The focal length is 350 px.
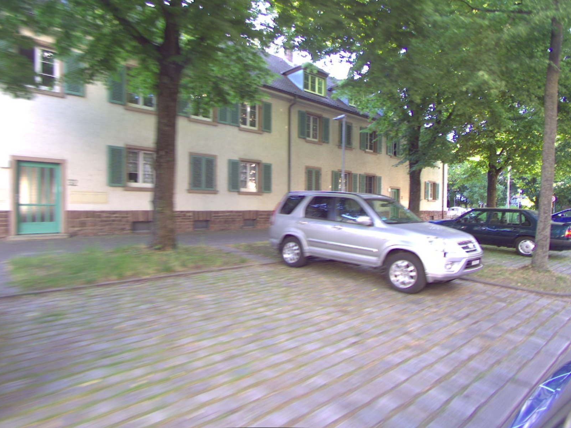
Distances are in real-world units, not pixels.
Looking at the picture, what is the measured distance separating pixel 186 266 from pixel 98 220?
638cm

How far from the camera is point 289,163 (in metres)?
17.7

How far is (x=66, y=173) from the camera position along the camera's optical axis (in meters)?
11.0

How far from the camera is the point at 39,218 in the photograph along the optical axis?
1066 cm

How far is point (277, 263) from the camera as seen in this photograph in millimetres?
8113

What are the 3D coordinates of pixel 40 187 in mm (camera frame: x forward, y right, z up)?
(10637, -7645, 786)

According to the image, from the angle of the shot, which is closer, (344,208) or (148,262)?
(148,262)

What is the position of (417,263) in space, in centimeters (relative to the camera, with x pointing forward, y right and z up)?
(584, 212, -77)

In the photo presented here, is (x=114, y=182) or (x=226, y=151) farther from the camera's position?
(x=226, y=151)

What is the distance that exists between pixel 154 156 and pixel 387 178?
18702 millimetres

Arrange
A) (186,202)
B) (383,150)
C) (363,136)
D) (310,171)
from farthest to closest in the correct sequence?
(383,150), (363,136), (310,171), (186,202)

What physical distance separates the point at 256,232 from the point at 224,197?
7.87 feet

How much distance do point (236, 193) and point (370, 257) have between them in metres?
9.96

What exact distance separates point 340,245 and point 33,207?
9593 mm

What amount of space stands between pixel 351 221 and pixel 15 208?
983 cm

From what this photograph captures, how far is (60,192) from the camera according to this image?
10934mm

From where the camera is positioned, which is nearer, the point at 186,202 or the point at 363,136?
the point at 186,202

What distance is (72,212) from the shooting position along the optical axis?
1111 centimetres

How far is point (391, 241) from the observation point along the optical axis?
6204 mm

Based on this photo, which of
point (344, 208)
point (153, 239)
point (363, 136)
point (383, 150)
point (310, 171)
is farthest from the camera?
point (383, 150)

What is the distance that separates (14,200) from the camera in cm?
1008

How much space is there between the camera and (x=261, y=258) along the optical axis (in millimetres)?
8413

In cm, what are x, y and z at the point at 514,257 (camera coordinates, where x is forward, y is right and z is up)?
(1060, 659, -120)
